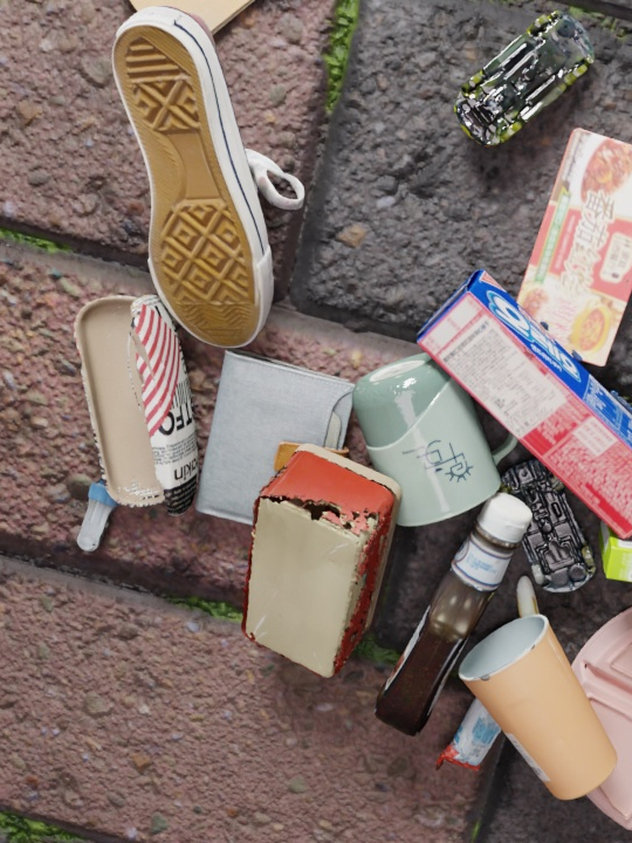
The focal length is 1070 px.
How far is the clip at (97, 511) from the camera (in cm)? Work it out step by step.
Edges: (103, 481), (86, 552)
Physical size ≈ 5.8 cm
Size in the image = √((103 − 86)² + (552 − 481)²) = 73 px
Distance from the camera = focal length × physical size ÷ size in the image = 1070 × 5.8 ÷ 73 = 85.0 cm
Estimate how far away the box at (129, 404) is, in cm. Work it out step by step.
Edges: (132, 296), (170, 513)
Physical size ≈ 16.3 cm
Size in the image = √((170 − 132)² + (513 − 296)²) = 220 px
Distance from the camera = focal length × physical size ÷ size in the image = 1070 × 16.3 ÷ 220 = 79.3 cm
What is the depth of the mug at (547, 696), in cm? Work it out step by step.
Edges: (490, 633), (606, 780)
Physical size ≈ 14.1 cm
Size in the image = √((606 − 490)² + (780 − 633)²) = 187 px
Distance from the camera = focal length × physical size ÷ size in the image = 1070 × 14.1 ÷ 187 = 80.7 cm
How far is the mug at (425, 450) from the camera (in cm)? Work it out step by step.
Edges: (399, 359), (466, 512)
Physical size ≈ 12.0 cm
Size in the image = √((466 − 399)² + (512 − 359)²) = 167 px
Distance from the camera = focal length × physical size ÷ size in the image = 1070 × 12.0 ÷ 167 = 76.9 cm
